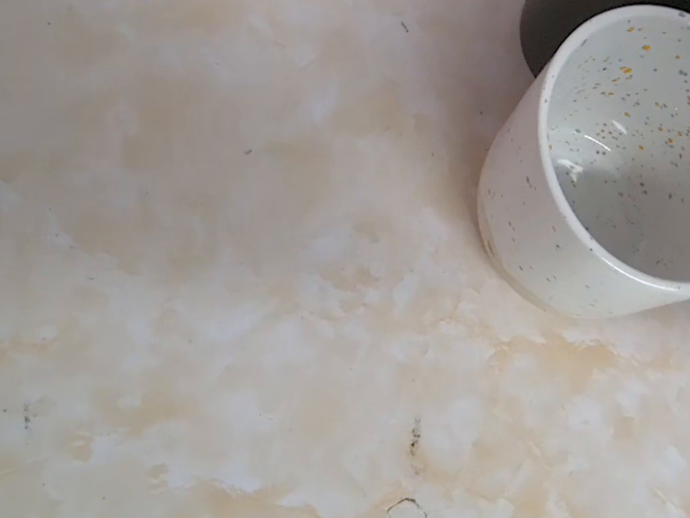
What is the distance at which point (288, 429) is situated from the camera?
26.0cm

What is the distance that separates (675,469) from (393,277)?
0.471 ft

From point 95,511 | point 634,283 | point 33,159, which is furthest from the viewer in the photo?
point 33,159

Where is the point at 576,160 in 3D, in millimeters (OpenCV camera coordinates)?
(107, -42, 282)

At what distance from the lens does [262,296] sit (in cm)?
26.9

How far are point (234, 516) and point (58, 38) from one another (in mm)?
190

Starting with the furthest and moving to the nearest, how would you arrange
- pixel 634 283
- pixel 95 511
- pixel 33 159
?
pixel 33 159 → pixel 95 511 → pixel 634 283

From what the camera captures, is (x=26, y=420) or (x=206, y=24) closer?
(x=26, y=420)

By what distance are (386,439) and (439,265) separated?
0.227ft

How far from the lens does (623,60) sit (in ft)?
0.72

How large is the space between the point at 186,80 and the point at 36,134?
0.196 feet

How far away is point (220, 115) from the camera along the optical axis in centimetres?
28.2

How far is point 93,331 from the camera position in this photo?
10.37 inches

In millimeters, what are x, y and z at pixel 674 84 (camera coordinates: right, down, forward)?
(122, -60, 222)

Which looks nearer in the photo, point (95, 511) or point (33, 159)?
point (95, 511)

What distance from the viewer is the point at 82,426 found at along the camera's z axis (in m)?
0.26

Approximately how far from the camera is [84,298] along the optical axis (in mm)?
265

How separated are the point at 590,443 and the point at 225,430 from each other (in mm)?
147

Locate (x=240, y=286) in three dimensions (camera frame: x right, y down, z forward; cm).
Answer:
(-3.9, 0.9, 26.9)

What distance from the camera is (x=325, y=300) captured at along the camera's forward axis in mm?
270

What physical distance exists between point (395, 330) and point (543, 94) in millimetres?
115

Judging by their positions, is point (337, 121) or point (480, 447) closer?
point (480, 447)

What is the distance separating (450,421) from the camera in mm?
263
